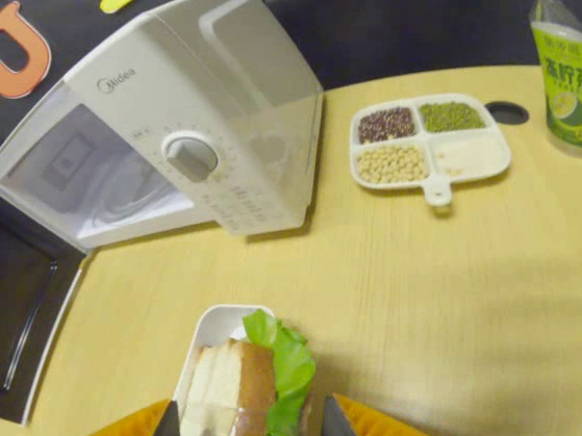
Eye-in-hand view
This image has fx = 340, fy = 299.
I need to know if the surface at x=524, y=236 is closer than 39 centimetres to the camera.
Yes

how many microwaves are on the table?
just one

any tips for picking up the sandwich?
Grip it gently from both sides so the bread doesn't squash and the filling stays in.

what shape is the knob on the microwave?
round

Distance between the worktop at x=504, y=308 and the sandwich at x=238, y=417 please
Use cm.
About 19.5 centimetres apart.

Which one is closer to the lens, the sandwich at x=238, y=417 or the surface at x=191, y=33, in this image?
That's the sandwich at x=238, y=417.

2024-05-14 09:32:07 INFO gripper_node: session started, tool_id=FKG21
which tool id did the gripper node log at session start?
The logged tool id is FKG21.

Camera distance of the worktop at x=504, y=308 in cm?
It's roughly 19.4 centimetres from the lens.

